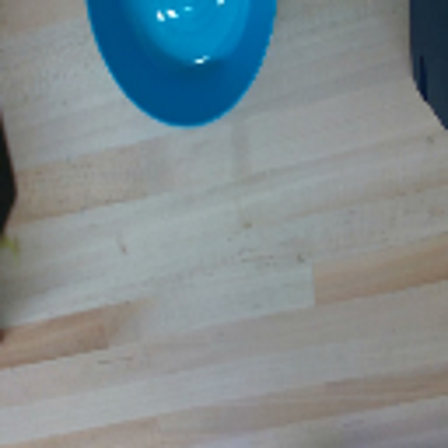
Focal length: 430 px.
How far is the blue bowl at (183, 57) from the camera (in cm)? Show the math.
True size ≈ 10.5 cm
Edges: (106, 63), (260, 63)
Size in pixels = 260 - 106 = 154 px
Depth = focal length × true size / size in pixels = 430 × 10.5 / 154 = 29.3 cm
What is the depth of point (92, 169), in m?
0.35
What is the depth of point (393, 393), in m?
0.44
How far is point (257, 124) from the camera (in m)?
0.34
